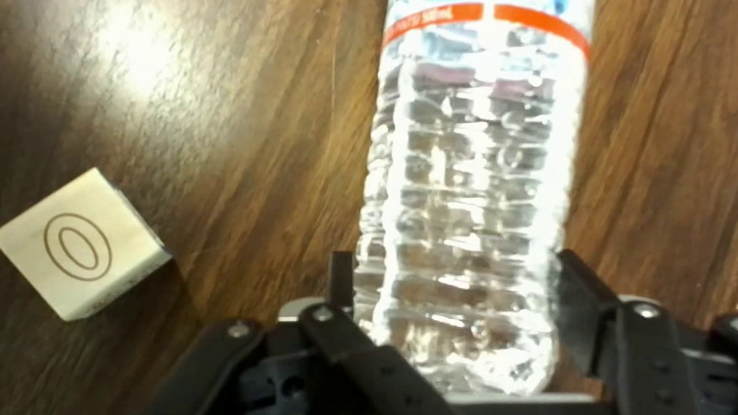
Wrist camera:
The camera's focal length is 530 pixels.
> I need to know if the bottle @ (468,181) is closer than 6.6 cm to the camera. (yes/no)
No
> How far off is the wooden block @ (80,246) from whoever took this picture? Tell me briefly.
Around 13.6 cm.
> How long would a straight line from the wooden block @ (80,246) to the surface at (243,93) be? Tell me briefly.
About 7.4 cm.
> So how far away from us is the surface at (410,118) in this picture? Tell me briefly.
Depth: 14.4 cm.
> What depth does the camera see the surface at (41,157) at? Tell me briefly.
Close to 16.3 cm.
